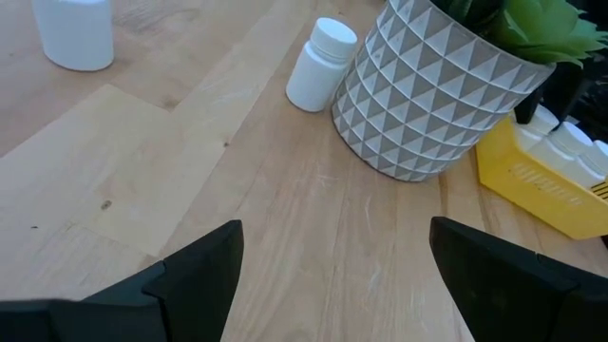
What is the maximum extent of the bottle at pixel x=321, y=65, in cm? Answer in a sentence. The actual length of the bottle at pixel x=321, y=65 is close to 8 cm.
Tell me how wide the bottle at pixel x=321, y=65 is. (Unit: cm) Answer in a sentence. The span of the bottle at pixel x=321, y=65 from edge to edge is 4 cm.
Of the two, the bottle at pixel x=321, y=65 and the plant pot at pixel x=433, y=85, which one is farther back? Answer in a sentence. Checking the bottle at pixel x=321, y=65 against the plant pot at pixel x=433, y=85, the farther from the camera turns out to be the bottle.
